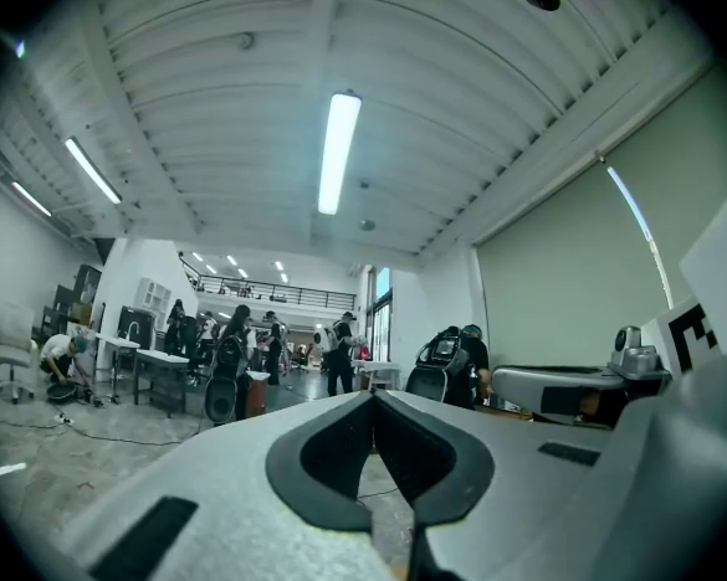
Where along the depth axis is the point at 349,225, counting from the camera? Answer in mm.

around 2565 mm

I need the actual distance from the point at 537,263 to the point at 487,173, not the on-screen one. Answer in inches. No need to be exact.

around 40 in

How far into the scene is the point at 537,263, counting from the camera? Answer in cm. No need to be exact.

around 139 cm

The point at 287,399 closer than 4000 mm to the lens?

yes

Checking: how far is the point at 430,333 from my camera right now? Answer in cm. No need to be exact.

around 261 cm

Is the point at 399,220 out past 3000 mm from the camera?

no

